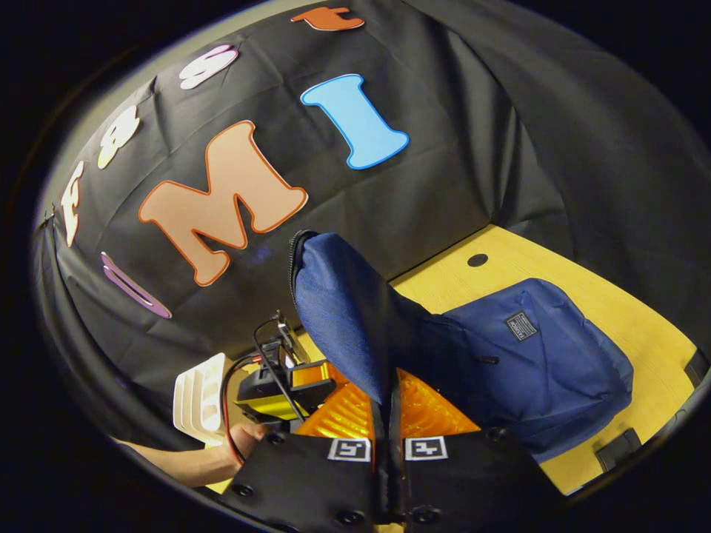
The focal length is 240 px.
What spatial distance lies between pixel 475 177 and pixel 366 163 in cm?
27.4

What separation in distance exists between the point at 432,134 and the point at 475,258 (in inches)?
14.35

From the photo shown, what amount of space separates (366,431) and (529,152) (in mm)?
752

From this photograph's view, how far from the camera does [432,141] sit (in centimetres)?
47.2

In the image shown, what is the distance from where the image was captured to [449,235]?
0.560 meters

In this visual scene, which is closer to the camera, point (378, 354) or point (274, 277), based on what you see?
point (378, 354)

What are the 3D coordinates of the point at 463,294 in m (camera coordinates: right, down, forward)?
(0.225, 0.066, 0.457)

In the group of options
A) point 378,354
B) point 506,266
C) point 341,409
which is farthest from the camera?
point 506,266

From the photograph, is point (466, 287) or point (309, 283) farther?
point (466, 287)

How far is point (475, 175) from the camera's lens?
495 mm

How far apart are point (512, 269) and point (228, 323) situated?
2.468 ft

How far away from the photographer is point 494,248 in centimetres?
50.8

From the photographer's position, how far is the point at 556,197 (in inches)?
18.04

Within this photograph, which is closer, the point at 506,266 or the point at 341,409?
the point at 341,409

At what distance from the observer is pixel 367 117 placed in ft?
1.503

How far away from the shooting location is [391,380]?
0.115 metres

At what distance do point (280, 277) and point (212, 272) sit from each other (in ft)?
0.602

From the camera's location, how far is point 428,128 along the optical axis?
46.5 cm

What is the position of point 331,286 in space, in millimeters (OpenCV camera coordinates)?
(-13, 11, 122)

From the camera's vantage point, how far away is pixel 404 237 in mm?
552

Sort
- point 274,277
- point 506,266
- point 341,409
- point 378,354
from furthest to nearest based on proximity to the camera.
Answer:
point 274,277 > point 506,266 > point 378,354 > point 341,409

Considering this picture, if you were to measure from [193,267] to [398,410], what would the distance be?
606 mm

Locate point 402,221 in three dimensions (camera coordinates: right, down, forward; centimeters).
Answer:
(10.8, -11.9, 53.5)
